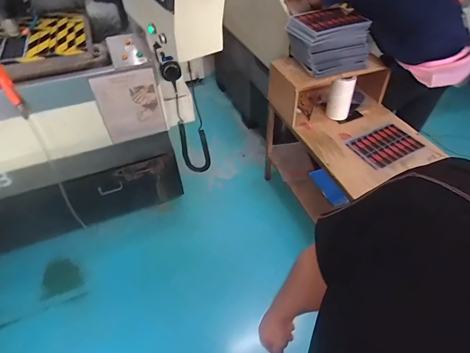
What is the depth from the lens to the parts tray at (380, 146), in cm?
127.6
